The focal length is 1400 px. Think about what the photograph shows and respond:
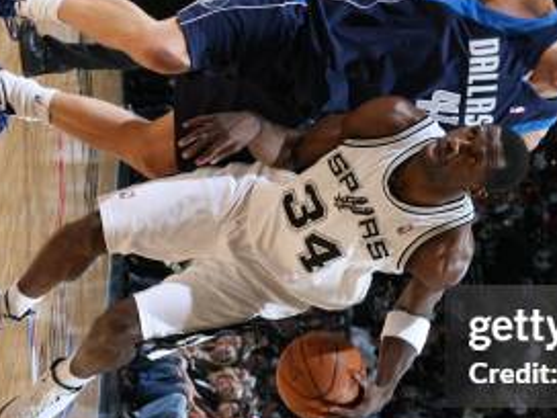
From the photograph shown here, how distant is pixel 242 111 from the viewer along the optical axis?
179 inches

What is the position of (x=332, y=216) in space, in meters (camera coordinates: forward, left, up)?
(4.35, -0.17, -0.02)

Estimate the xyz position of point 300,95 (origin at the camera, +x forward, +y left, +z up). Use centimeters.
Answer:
(494, -8, 40)

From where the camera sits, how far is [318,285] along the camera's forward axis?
458 centimetres

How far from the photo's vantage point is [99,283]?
337 inches

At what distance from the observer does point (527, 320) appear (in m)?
8.95

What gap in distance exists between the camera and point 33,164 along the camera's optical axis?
6418 mm

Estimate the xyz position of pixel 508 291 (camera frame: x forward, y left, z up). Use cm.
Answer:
(974, -161, -58)

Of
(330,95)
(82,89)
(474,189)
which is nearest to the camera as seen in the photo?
(474,189)

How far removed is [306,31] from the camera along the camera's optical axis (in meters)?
4.83

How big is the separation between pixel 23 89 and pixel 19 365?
1524 mm

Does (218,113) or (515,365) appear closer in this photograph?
(218,113)

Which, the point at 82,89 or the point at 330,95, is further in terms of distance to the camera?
the point at 82,89

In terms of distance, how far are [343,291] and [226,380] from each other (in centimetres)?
494

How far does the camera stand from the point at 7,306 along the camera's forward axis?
15.2ft

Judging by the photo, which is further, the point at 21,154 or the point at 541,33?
the point at 21,154

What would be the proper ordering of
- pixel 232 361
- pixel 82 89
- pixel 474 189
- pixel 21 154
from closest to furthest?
pixel 474 189 < pixel 21 154 < pixel 82 89 < pixel 232 361

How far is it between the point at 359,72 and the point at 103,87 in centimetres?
460

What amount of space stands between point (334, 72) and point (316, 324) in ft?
17.9

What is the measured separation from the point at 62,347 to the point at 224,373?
283cm

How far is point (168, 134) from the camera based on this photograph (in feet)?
15.4

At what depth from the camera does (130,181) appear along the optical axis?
10730mm

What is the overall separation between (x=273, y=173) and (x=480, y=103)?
817 millimetres
